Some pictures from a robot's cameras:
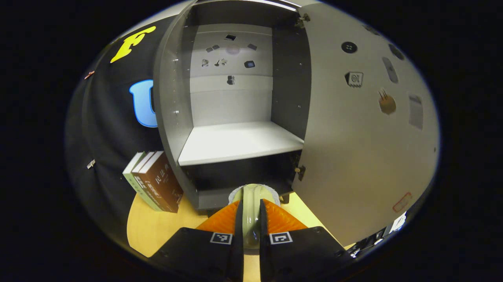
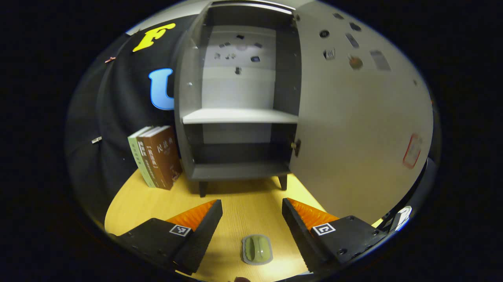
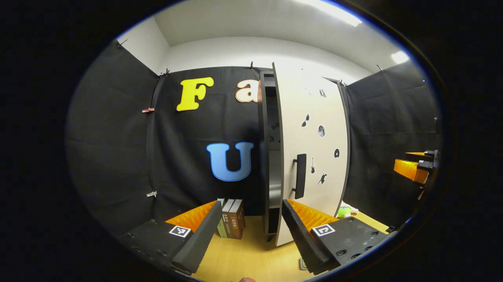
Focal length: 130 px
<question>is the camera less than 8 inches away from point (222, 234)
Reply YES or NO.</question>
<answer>NO.</answer>
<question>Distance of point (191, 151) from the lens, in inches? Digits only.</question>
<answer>31.7</answer>
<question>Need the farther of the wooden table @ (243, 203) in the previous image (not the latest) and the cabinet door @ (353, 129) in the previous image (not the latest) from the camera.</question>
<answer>wooden table</answer>
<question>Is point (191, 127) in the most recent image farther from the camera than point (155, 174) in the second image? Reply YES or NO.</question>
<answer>YES.</answer>
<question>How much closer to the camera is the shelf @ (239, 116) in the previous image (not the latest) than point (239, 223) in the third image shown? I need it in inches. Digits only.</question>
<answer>6.7</answer>
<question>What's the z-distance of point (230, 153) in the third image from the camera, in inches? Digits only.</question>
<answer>33.8</answer>
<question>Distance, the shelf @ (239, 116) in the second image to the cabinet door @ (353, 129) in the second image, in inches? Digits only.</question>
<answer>11.5</answer>
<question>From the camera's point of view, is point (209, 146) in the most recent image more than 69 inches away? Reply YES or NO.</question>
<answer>NO.</answer>
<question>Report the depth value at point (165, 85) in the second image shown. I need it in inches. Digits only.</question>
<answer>21.1</answer>
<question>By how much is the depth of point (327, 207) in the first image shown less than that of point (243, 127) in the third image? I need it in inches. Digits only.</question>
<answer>25.3</answer>
